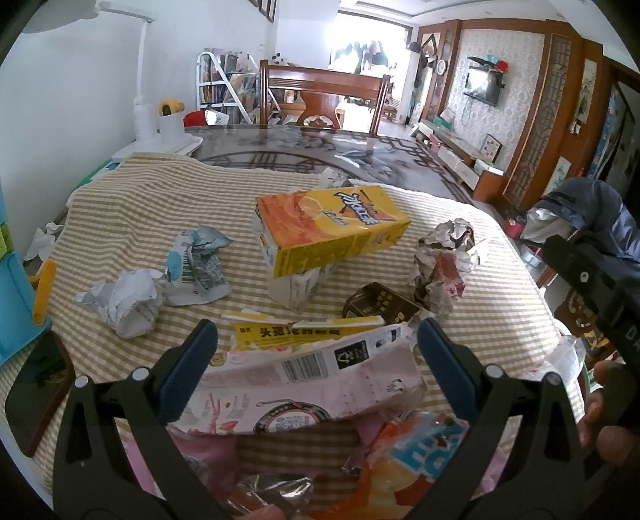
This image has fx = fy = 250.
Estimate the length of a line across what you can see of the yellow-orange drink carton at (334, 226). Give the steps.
True size ≈ 6.4 cm
Edges: (326, 189), (342, 261)
Size in the image = √((342 − 326)² + (261 − 189)²) = 74 px
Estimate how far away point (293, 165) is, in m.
0.46
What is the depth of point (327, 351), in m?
0.14
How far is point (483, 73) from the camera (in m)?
2.02
